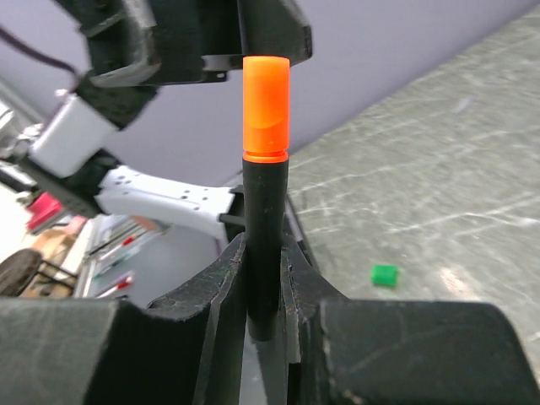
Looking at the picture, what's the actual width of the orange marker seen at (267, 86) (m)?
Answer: 0.014 metres
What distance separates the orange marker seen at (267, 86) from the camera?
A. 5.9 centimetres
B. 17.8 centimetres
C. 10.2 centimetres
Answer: C.
